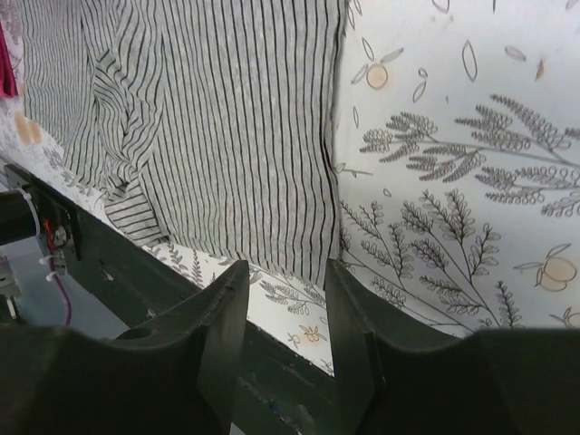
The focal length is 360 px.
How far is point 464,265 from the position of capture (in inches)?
5.73

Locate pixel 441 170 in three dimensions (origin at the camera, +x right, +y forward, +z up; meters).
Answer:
(0.060, 0.140, 0.020)

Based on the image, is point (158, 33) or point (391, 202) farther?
point (158, 33)

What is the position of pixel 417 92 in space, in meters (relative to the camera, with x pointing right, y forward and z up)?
(0.049, 0.137, 0.050)

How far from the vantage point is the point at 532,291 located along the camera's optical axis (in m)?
0.133

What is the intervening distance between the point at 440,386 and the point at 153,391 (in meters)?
0.041

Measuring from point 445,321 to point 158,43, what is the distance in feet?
0.729

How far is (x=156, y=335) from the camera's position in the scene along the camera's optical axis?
0.231 ft

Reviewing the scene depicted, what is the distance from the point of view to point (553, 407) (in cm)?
3.0

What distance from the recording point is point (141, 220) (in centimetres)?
26.7

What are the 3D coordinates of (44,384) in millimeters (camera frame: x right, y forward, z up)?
(-22, 31, -14)

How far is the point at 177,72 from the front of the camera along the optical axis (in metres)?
0.215

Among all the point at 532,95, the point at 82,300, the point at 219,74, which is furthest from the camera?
the point at 82,300

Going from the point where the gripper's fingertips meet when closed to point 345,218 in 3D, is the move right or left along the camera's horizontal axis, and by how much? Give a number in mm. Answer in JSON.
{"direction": "right", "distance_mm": 29}

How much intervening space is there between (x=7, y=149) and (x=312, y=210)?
1.617 ft

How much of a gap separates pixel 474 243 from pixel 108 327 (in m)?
0.438

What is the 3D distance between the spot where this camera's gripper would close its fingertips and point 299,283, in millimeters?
61

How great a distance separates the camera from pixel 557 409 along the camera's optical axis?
0.030 meters

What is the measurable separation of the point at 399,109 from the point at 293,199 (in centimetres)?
7.3

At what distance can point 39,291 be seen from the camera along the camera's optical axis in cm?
60.1

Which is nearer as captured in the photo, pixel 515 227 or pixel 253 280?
pixel 515 227

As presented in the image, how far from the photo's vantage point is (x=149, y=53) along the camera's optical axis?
223mm

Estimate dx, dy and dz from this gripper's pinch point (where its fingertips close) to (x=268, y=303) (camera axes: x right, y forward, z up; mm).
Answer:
(-13, 81, -33)

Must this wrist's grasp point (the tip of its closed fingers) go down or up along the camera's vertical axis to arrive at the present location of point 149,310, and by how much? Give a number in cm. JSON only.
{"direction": "down", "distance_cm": 6.7}

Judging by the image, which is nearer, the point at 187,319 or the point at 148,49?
the point at 187,319

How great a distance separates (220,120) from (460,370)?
0.629ft

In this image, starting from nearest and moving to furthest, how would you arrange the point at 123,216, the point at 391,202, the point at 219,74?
1. the point at 391,202
2. the point at 219,74
3. the point at 123,216
